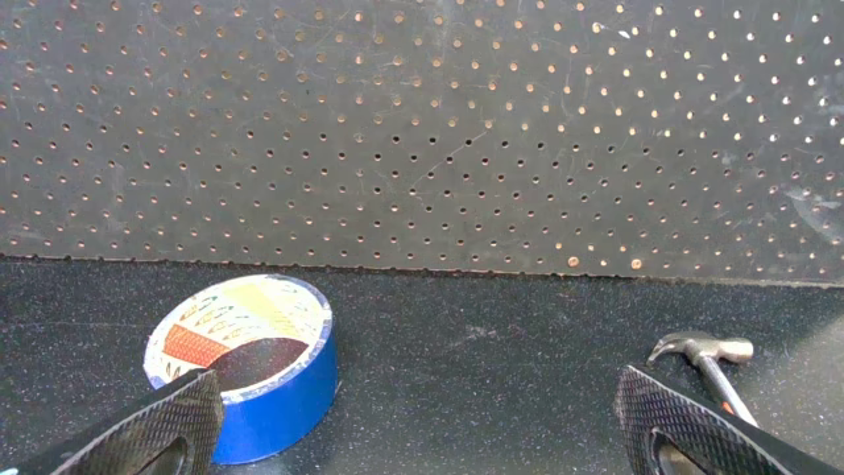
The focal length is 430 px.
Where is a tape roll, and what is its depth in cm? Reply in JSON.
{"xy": [247, 330], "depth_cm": 27.0}
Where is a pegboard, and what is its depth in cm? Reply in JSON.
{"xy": [503, 136], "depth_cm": 30.2}
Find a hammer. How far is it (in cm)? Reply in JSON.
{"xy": [699, 345], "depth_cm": 27.2}
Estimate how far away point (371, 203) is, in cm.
32.3
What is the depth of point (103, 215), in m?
0.328
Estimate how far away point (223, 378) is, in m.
0.256
